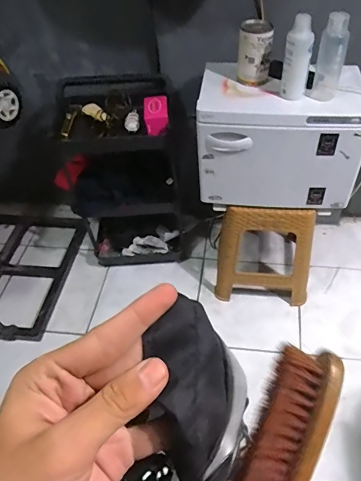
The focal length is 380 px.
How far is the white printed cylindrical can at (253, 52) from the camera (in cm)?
102.7
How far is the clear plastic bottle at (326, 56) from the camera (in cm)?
96.1
